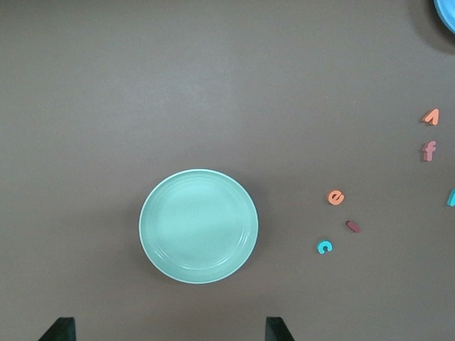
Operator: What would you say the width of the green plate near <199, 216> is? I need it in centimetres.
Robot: 19.6
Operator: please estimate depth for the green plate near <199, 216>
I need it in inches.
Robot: 21.7
